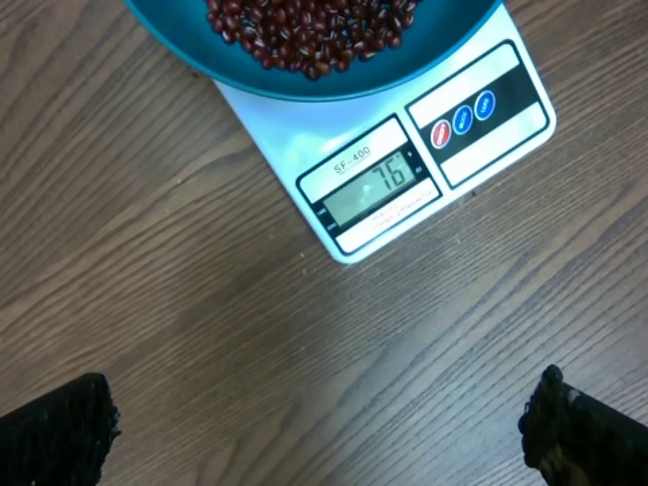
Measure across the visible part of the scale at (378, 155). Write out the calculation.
Real size ~ 15.3 cm
Edge pixels: (279, 178), (516, 27)
Apparent size = sqrt((516 - 279)**2 + (178 - 27)**2) = 281 px
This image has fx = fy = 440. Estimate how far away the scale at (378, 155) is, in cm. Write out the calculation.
Depth = focal length * real size / apparent size = 440 * 15.3 / 281 = 24.0 cm
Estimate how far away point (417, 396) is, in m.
0.296
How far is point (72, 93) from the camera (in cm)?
26.0
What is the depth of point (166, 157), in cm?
26.7
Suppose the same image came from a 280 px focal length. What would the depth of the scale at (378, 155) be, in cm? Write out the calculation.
Depth = focal length * real size / apparent size = 280 * 15.3 / 281 = 15.2 cm
